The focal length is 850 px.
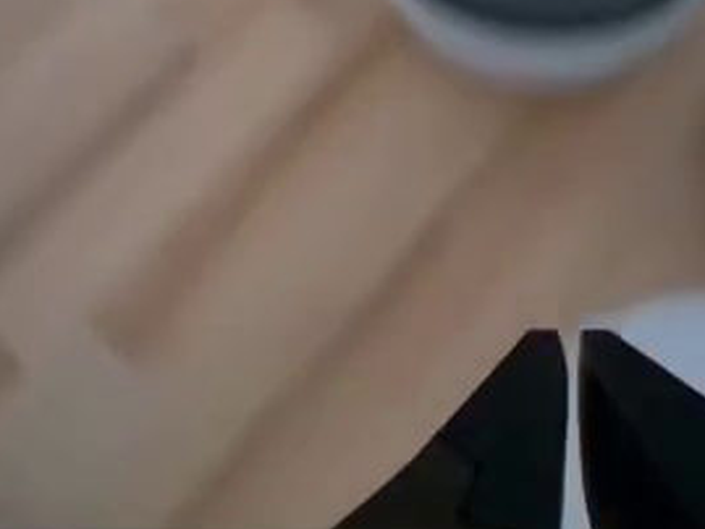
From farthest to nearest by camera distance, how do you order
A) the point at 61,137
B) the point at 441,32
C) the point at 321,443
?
the point at 61,137 > the point at 321,443 > the point at 441,32

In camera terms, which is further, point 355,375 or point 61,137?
point 61,137

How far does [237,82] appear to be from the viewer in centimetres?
41.7

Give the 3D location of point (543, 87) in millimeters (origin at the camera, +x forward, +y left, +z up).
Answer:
(396, -91, 85)

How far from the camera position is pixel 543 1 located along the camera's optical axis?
0.350m

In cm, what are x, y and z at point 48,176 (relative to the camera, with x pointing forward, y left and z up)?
(42.0, 13.8, 4.1)

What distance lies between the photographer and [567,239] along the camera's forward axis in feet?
1.257

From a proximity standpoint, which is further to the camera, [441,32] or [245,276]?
[245,276]

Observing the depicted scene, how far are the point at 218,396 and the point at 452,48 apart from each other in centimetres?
18.3

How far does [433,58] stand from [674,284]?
157 mm

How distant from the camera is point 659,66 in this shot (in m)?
0.391

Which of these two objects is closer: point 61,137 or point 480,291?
point 480,291

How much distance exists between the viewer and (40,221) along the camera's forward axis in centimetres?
41.7

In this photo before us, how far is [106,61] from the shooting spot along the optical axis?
1.406 ft

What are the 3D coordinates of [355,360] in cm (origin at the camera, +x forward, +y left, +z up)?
(38.5, -0.2, -4.2)

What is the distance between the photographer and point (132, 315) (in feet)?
1.319

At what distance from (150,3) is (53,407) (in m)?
0.195

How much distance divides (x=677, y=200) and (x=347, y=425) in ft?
0.600

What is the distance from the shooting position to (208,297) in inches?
15.71

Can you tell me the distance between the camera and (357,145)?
0.403 meters

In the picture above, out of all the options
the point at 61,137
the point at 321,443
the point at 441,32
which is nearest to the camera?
the point at 441,32

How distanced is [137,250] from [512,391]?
1.123 ft

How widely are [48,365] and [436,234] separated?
0.180 m
